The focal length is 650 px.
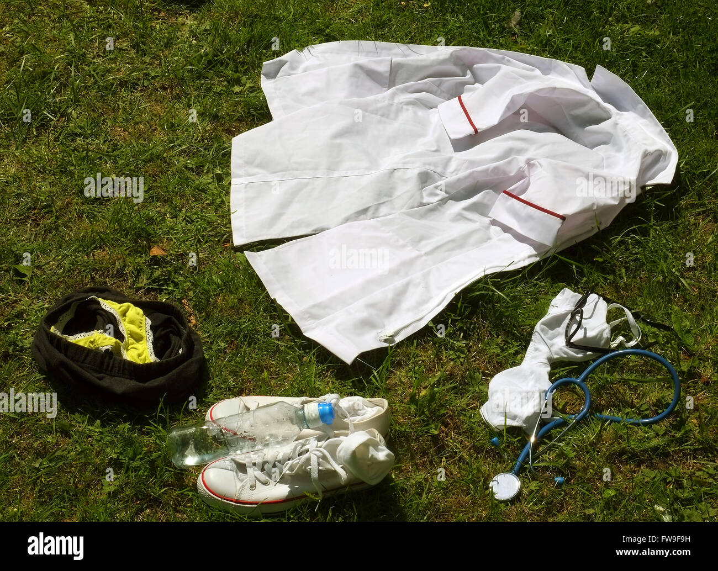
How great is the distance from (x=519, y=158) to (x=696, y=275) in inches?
40.5

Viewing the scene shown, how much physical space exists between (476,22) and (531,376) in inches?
92.2

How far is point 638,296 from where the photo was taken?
308 cm

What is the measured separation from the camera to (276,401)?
267cm

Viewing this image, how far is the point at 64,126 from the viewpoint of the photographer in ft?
11.5

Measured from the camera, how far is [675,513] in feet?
8.34

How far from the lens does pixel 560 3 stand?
4012 mm

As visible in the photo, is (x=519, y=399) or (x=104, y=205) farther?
(x=104, y=205)

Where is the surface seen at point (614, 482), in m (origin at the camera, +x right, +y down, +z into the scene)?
(1.04, 0.80, 2.62)

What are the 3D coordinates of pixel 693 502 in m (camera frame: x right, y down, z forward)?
(1.33, 0.86, 2.56)

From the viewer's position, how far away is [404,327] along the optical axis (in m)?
2.86

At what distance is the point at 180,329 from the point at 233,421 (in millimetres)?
470

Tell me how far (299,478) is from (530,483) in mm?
924

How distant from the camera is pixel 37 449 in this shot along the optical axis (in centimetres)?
259

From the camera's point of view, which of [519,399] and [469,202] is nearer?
[519,399]

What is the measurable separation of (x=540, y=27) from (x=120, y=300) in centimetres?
295

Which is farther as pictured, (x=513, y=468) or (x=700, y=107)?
(x=700, y=107)

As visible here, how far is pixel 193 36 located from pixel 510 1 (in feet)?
6.44

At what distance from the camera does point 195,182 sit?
3.34m

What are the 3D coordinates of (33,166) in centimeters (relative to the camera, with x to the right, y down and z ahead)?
(-169, -62, 335)

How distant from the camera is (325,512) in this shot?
251 centimetres
